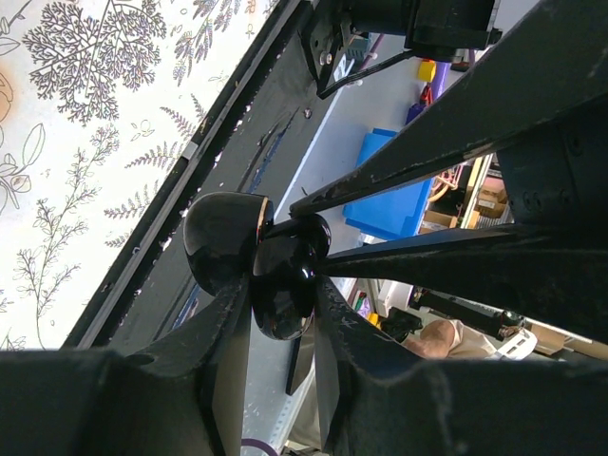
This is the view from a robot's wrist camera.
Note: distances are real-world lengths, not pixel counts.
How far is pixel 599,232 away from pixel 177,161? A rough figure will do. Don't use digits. Twenty-four centimetres
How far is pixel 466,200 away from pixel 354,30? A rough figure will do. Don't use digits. Three hundred sixty-four centimetres
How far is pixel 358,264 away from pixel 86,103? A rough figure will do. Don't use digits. Sixteen centimetres
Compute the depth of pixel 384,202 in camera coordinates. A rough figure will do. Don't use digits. Fifty-nine centimetres
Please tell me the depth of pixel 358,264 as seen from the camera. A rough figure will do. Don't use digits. Thirteen centimetres
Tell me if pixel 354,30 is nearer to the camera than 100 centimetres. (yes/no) Yes
